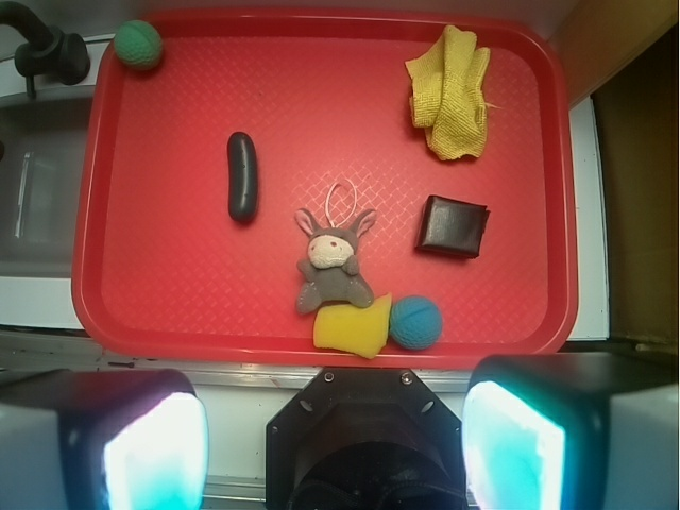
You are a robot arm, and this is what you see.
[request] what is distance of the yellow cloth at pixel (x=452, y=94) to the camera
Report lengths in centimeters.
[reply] 26.8
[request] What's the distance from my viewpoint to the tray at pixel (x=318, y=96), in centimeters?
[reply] 30.9
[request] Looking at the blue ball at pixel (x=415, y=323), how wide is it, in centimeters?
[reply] 4.0
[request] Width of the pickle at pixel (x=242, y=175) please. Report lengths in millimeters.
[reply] 23
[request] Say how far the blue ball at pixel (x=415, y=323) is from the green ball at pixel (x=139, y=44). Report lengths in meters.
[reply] 0.330
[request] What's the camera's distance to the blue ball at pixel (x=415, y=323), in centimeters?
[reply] 26.3
